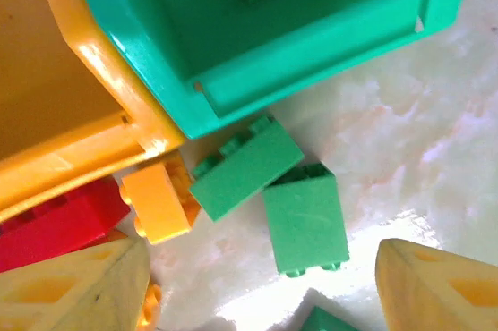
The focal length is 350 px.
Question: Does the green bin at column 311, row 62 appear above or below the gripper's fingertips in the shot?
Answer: above

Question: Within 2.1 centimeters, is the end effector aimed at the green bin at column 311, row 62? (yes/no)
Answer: no

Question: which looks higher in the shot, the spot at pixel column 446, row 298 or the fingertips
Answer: the fingertips

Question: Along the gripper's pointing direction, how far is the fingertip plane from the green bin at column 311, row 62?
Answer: 6.4 centimeters

